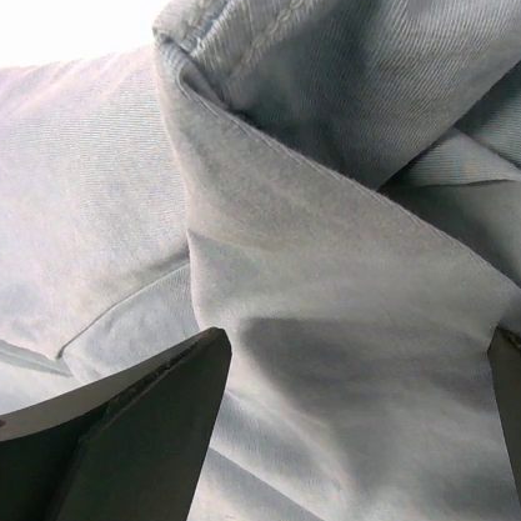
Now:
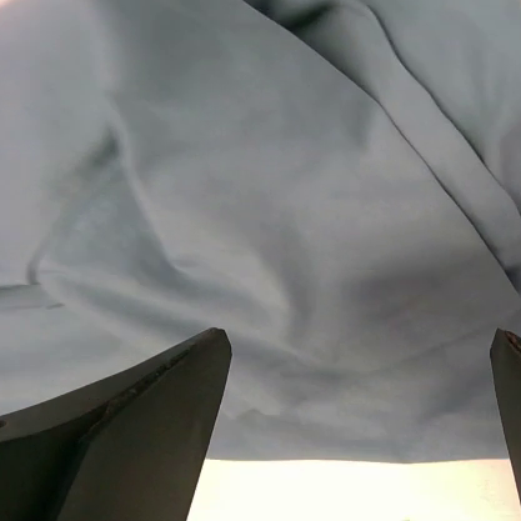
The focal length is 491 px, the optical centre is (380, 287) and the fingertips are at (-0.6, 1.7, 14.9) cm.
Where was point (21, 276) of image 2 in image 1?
[49, 353]
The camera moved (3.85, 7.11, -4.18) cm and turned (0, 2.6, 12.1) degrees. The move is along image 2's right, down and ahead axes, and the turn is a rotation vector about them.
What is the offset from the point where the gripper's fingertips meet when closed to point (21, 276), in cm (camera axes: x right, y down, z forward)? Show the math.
In image 1: (49, 353)
Lens distortion: small
With the camera's turn undone = (49, 353) rotated by (0, -2.6, -12.1) degrees = (38, 428)
Shift in y = 428 - 276 = 152 px
Pixels from centre = 428 - 287 = 141 px
Depth = (focal length × move down - pixels from centre × move ahead) / shift = (491 × 7.11 - 141 × (-4.18)) / 152 = (3491.01 - (-589.38)) / 152 = 4080.39 / 152 = 26.8 cm
Right of the camera ≈ -19.9 cm
Down from the camera ≈ -0.6 cm
Offset = (right, down, depth) - fingertips = (-19.9, -0.6, 26.8) - (-0.6, 1.7, 14.9) = (-19.3, -2.3, 11.9) cm
Between the fingers? no
